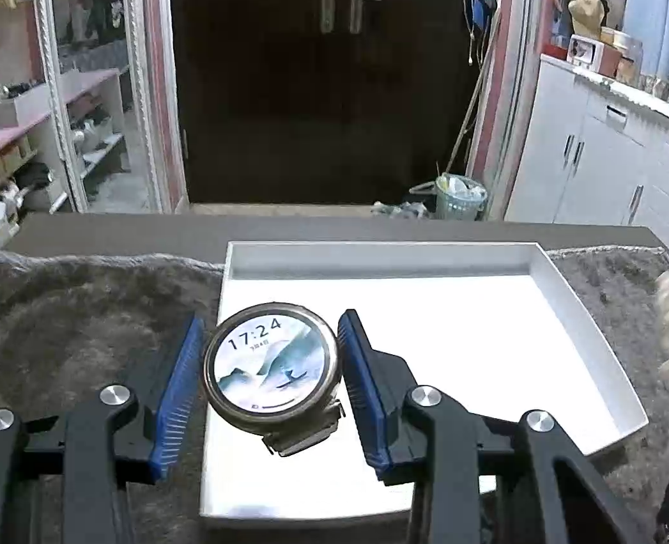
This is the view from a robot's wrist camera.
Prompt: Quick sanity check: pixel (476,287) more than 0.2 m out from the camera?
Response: Yes

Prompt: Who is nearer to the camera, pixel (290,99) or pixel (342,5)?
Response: Pixel (342,5)

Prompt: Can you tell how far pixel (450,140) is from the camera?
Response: Roughly 1.86 m

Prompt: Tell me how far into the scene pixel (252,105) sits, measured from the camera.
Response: Roughly 1.64 m

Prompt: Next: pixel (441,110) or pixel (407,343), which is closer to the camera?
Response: Pixel (407,343)

